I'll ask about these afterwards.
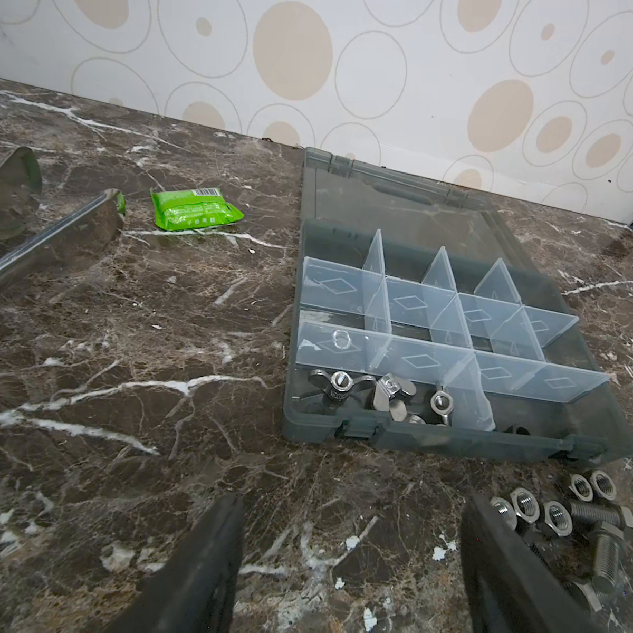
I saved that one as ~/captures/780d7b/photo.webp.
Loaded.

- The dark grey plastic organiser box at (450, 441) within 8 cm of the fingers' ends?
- No
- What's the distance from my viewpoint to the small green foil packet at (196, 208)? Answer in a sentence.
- In this image, the depth of the small green foil packet at (196, 208) is roughly 35.8 cm.
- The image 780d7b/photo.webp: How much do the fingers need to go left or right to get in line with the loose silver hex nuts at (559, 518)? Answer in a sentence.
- Taken left-right from the claw, the loose silver hex nuts at (559, 518) is located 16.9 cm right.
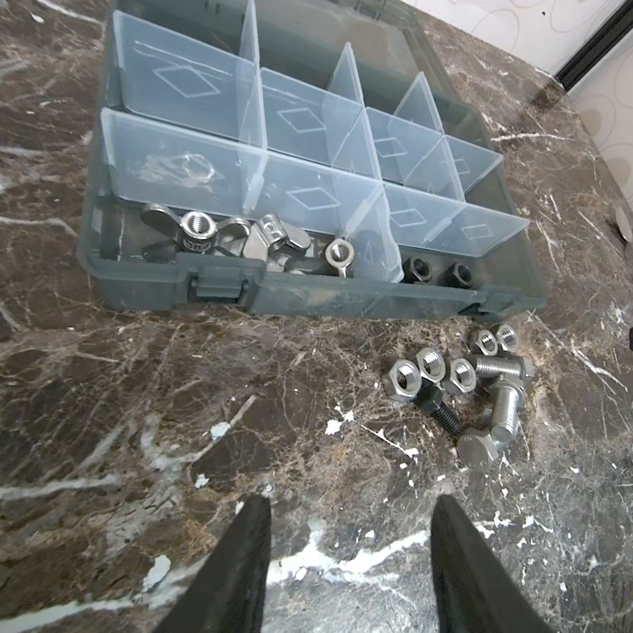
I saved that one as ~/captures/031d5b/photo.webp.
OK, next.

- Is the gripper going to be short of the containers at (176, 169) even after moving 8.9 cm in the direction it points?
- Yes
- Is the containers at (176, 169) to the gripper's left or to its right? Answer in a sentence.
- To reach the containers at (176, 169), the hand has to go left.
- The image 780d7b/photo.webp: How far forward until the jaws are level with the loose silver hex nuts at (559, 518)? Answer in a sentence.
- For the fingertips to be even with the loose silver hex nuts at (559, 518), the arm must advance 12.2 cm.
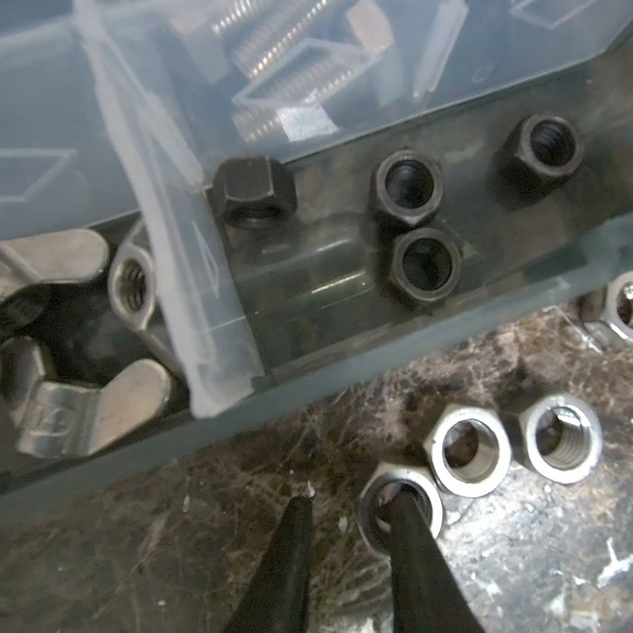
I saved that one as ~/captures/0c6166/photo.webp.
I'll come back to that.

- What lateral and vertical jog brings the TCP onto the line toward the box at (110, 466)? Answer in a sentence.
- To aim the arm at the box at (110, 466), jog it 4.0 cm left and 4.0 cm up.
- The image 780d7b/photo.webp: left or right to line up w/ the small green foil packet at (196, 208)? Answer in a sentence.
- Measured against the claw, the small green foil packet at (196, 208) lies left.
